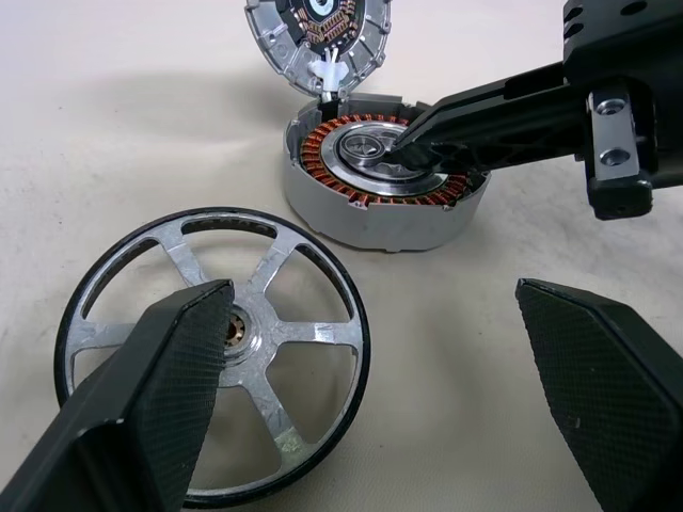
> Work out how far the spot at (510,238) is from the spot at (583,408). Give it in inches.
4.9 inches.
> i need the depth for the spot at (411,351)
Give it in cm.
14.4 centimetres.
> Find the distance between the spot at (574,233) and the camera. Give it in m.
0.196 metres.
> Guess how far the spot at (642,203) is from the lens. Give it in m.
0.094 metres.
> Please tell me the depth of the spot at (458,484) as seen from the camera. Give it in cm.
11.6 centimetres.
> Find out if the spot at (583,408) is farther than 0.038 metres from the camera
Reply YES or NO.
YES.
